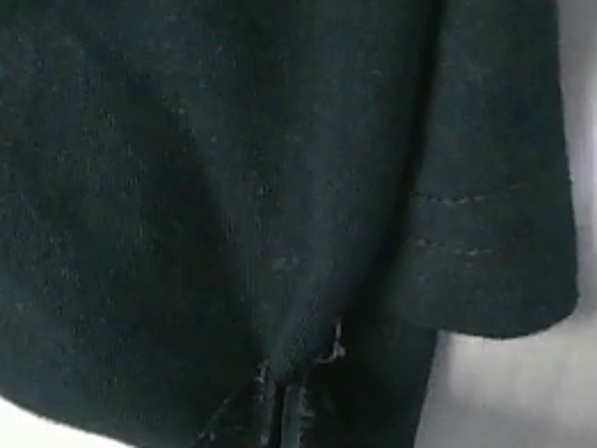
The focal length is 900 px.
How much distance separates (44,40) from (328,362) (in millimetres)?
70

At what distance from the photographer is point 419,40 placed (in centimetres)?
11.3

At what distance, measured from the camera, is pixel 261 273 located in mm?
142

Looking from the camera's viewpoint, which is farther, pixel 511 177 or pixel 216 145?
pixel 216 145

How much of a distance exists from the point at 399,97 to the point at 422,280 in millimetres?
25

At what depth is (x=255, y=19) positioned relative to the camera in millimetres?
125

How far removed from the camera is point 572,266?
0.113m

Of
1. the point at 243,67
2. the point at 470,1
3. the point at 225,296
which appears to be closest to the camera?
the point at 470,1

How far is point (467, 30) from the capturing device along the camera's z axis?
0.356ft

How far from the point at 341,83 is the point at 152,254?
0.048m

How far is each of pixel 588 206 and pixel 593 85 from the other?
1.5cm

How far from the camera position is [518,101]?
0.108 m

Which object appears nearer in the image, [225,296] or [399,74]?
[399,74]

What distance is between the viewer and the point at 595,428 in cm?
12.2

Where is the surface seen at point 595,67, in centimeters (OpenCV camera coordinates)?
(3.4, -1.8, 10.4)

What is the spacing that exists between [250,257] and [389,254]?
26mm

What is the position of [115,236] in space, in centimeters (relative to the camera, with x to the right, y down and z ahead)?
(-3.0, 0.2, 15.1)

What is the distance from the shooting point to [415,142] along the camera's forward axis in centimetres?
12.0

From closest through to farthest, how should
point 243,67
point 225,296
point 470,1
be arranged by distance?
point 470,1, point 243,67, point 225,296

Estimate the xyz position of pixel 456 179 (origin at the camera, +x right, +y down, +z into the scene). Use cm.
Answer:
(2.0, -0.6, 11.6)

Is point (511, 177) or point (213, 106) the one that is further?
point (213, 106)

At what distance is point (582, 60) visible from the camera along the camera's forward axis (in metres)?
0.105
